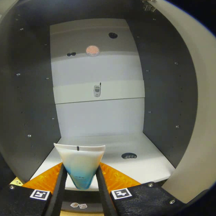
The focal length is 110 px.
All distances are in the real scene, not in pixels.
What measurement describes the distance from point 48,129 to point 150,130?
34.9 centimetres

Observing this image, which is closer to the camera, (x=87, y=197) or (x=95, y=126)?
(x=87, y=197)

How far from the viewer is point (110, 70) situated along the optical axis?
395 mm

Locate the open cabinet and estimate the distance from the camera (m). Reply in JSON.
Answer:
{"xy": [18, 90], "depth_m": 0.178}

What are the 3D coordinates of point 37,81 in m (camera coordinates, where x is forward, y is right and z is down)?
(0.264, -0.192, -0.091)

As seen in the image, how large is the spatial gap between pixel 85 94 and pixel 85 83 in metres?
0.04

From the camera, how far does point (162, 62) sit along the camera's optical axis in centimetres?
25.5

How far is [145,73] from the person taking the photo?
0.38 metres

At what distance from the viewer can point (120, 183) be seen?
0.264ft

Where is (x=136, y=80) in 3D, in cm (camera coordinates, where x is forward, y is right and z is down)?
(40.8, 11.5, -12.1)

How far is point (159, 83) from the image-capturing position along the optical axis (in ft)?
0.98

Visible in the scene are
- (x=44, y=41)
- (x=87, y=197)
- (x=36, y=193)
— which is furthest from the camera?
(x=44, y=41)

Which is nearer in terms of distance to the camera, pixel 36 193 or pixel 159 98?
pixel 36 193

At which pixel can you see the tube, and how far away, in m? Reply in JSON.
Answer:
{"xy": [80, 165], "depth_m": 0.099}

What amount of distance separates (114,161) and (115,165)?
0.02 metres

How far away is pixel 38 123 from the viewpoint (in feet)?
0.84

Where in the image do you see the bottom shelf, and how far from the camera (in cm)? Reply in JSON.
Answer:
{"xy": [152, 165], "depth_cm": 23.8}

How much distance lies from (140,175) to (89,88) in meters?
0.35

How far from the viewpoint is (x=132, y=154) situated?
0.981 ft

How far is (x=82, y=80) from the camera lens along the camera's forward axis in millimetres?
390
